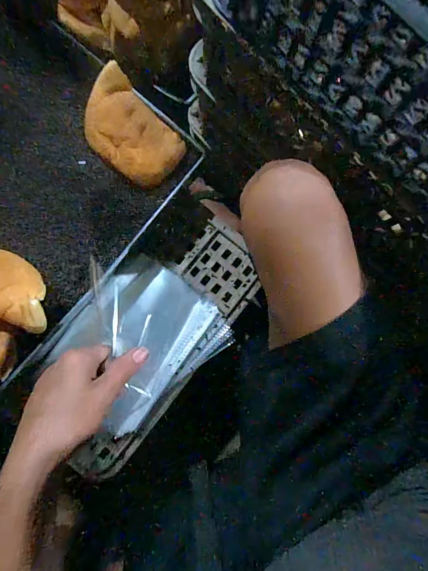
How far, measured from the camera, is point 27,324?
385 millimetres

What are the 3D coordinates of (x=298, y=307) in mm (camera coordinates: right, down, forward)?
(81, 21, 328)

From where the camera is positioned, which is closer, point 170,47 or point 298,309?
point 298,309

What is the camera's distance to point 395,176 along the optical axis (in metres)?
0.380

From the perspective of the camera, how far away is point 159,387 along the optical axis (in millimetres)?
484

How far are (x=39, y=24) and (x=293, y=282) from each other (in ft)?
1.906

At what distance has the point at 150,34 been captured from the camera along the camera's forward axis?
0.582 metres

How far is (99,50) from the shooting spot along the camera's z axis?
61.1cm

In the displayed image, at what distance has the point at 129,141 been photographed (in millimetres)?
463

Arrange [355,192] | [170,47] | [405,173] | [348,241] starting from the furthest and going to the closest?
[170,47] → [355,192] → [405,173] → [348,241]

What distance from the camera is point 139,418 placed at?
18.43 inches

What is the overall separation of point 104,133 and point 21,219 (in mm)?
157

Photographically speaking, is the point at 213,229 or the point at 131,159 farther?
the point at 213,229

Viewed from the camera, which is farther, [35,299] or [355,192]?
[355,192]

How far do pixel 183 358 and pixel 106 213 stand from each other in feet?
0.758

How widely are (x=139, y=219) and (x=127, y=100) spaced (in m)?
0.151

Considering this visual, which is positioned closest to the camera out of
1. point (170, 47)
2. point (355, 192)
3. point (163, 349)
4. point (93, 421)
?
point (93, 421)

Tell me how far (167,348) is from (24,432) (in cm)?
24.4

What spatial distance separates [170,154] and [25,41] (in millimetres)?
317

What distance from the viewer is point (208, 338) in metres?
0.504

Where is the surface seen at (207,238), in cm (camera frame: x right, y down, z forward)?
(-1.0, -7.3, 52.8)

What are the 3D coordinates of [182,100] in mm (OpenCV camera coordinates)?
(-58, -343, 638)

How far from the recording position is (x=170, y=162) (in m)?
0.473
